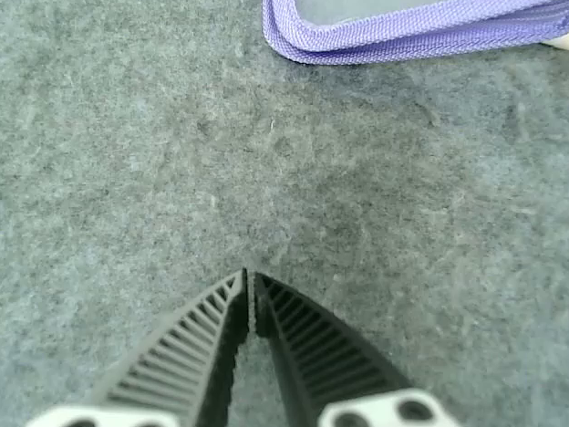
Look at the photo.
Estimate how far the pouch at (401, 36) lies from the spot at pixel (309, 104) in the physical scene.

It's about 4.3 centimetres.

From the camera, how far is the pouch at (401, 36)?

About 16.1 centimetres.

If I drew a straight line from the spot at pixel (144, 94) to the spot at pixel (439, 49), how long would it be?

Somewhere around 11.7 centimetres.

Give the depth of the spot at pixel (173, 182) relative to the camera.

That's 15.7 centimetres.

